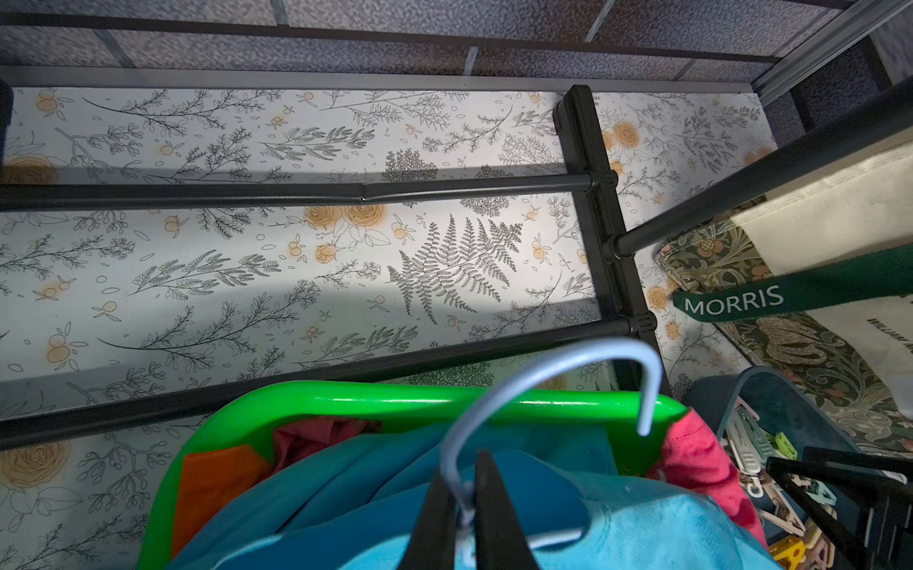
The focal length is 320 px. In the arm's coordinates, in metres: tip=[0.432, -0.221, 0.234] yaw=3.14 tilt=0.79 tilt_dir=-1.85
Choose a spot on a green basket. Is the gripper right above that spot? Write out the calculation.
Green basket: pixel (407, 408)
Where the gripper would land: (411, 419)
Gap right in the picture: about -0.004 m
Gap up in the picture: about 0.007 m
Picture right, in the arm's axes = (cos(yaw), sin(yaw)) = (cos(3.14), sin(3.14)) = (-1.000, 0.002)
Picture up, in the arm's axes = (-sin(yaw), cos(yaw)) = (-0.002, -1.000)
Move = gap right * picture right + gap up * picture up = -0.004 * (-1.000, 0.002) + 0.007 * (-0.002, -1.000) = (0.004, -0.007) m
Goal = tip + move = (0.432, -0.221) + (0.004, -0.007) = (0.436, -0.228) m
Distance to move = sqrt(0.004^2 + (-0.007)^2) = 0.008 m
Lined up (within 0.02 m)? 0.008 < 0.02, so yes
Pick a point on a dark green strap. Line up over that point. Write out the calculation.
Dark green strap: pixel (838, 286)
Where the gripper would land: (411, 419)
Gap right in the picture: about 0.363 m
Gap up in the picture: about 0.096 m
Picture right, in the arm's axes = (cos(yaw), sin(yaw)) = (cos(3.14), sin(3.14)) = (-1.000, 0.002)
Picture up, in the arm's axes = (-sin(yaw), cos(yaw)) = (-0.002, -1.000)
Move = gap right * picture right + gap up * picture up = 0.363 * (-1.000, 0.002) + 0.096 * (-0.002, -1.000) = (-0.363, -0.095) m
Goal = tip + move = (0.432, -0.221) + (-0.363, -0.095) = (0.069, -0.316) m
Distance to move = sqrt((-0.363)^2 + (-0.095)^2) = 0.375 m
Lined up to begin with (within 0.02 m)? 0.375 >= 0.02, so no
